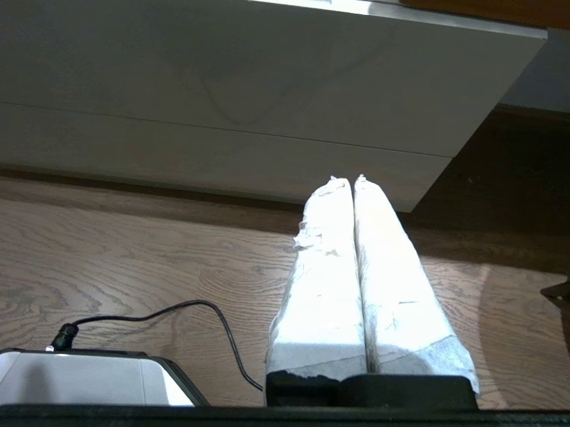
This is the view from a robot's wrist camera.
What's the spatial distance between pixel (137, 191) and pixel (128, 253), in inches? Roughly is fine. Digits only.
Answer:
6
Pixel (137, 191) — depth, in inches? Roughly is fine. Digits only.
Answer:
38
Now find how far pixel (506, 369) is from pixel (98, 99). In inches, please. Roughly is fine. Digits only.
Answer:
37
